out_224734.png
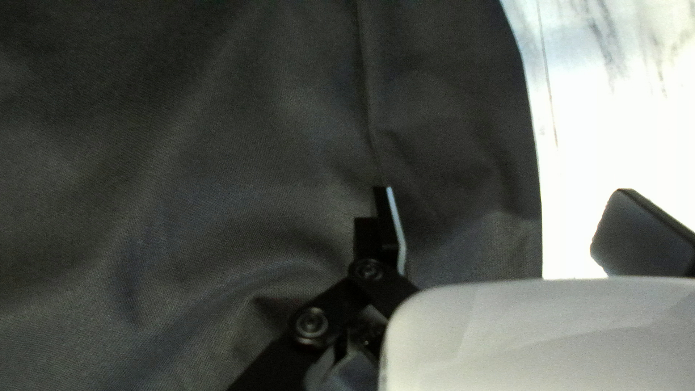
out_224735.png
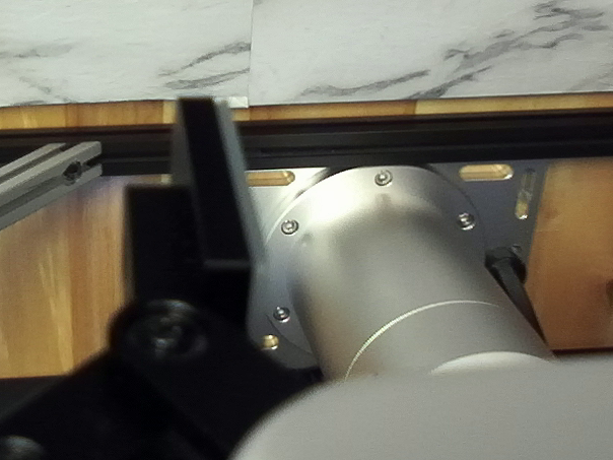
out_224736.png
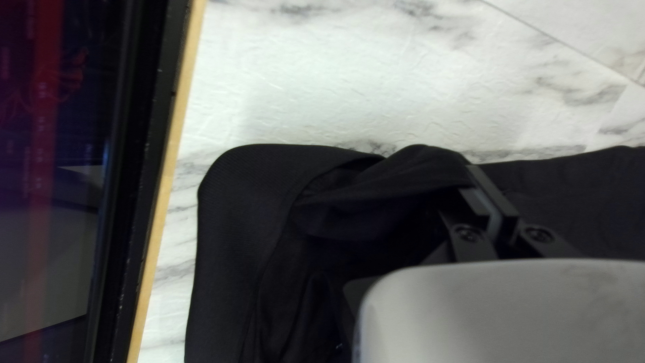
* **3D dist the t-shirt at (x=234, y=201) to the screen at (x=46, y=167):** 4 inches.
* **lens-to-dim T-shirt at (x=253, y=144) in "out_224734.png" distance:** 7 inches.
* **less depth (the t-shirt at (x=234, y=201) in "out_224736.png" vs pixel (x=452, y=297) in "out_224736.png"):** Pixel (x=452, y=297) in "out_224736.png".
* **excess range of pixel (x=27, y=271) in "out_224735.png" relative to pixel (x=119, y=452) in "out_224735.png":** 19 inches.
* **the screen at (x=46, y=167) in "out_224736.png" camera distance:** 7 inches.
